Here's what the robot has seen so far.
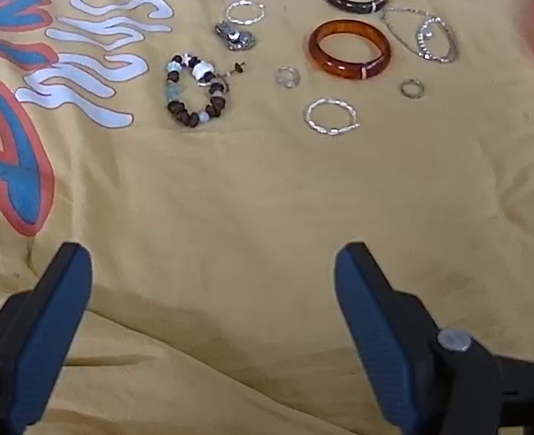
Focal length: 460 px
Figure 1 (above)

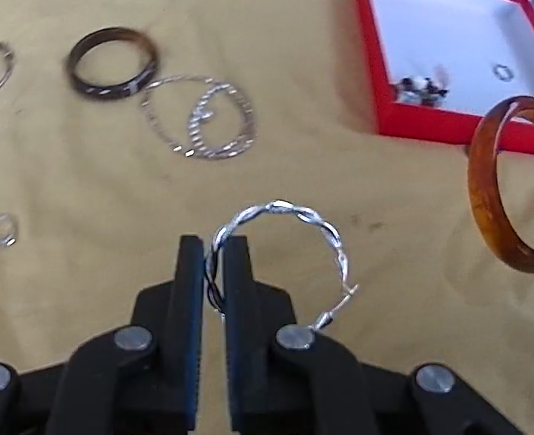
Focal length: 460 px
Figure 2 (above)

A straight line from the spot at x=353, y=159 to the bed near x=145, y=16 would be two hundred twenty-one millimetres long.
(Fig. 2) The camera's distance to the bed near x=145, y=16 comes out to three hundred sixty-four millimetres.
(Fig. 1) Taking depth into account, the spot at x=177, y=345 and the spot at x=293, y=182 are one hundred twenty-eight millimetres apart.
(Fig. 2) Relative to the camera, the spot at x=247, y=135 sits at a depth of three hundred eighteen millimetres.
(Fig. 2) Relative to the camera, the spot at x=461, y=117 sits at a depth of three hundred ten millimetres.
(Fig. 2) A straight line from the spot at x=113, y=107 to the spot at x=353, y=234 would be one hundred ninety-three millimetres long.
